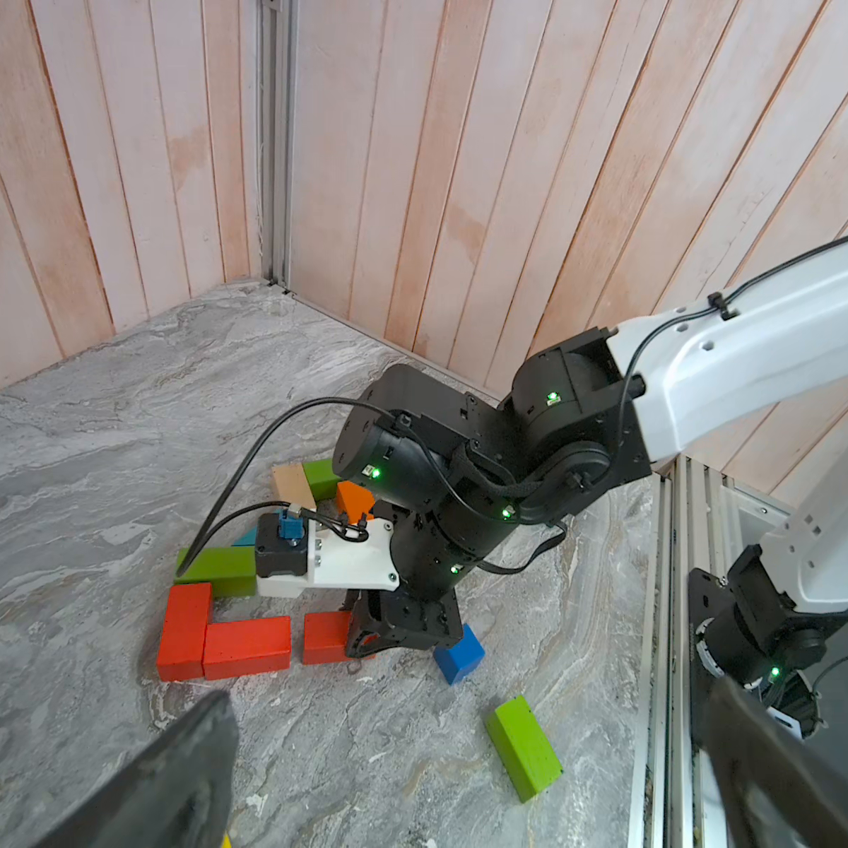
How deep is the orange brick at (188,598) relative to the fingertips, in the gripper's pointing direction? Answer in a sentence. Looking down the gripper's axis, the fingertips are behind the orange brick at (188,598) by 21.5 centimeters.
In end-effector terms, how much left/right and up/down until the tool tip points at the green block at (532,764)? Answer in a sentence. The horizontal and vertical correction to target the green block at (532,764) is 4.7 centimeters right and 28.5 centimeters down.
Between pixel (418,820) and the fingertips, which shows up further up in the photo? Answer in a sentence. The fingertips are further up in the photo.
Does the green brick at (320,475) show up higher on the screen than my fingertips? Yes.
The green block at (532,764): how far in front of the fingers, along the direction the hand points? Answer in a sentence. For the fingertips to be even with the green block at (532,764), the arm must advance 15.3 centimeters.
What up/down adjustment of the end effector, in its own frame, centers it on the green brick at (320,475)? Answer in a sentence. For the arm to point straight at the green brick at (320,475), its up/down shift in the end effector's frame is 16.8 centimeters down.
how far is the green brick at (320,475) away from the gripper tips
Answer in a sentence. Distance from the claw tips to the green brick at (320,475) is estimated at 42.3 centimeters.
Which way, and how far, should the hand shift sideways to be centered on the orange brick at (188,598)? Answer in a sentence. The lateral offset of the orange brick at (188,598) from the gripper fingertips is 22.0 centimeters left.
